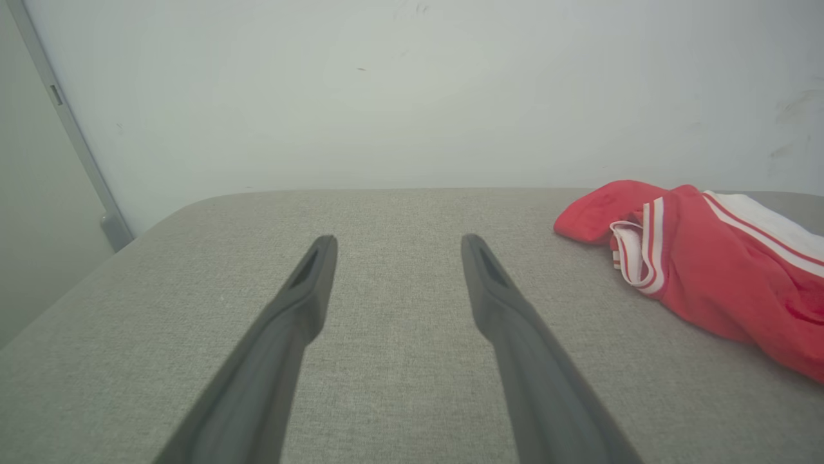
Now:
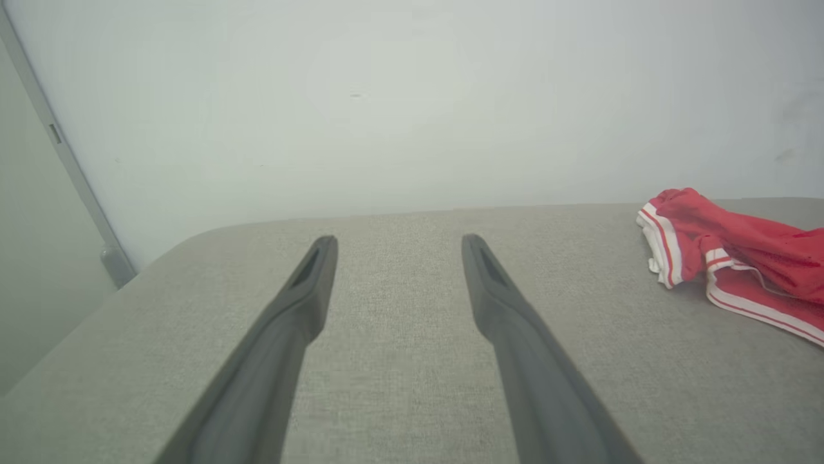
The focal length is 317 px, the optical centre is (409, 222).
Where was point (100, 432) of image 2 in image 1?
[103, 376]
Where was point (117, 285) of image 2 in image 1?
[114, 248]
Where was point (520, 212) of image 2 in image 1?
[519, 192]
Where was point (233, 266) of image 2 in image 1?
[234, 230]
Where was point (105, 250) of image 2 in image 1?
[105, 216]
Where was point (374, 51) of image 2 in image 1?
[382, 24]
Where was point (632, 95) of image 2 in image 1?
[637, 83]
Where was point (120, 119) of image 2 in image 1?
[122, 82]
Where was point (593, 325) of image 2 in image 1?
[584, 297]
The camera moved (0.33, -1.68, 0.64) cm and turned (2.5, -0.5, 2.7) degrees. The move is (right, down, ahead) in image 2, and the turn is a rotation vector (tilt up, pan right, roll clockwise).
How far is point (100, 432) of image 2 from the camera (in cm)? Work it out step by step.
Same point in image 1: (103, 376)
Lens distortion: too large to triangulate
Estimated depth ≈ 21.2 cm
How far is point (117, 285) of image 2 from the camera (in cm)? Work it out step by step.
Same point in image 1: (114, 248)
Lens distortion: too large to triangulate
Estimated depth ≈ 72.9 cm
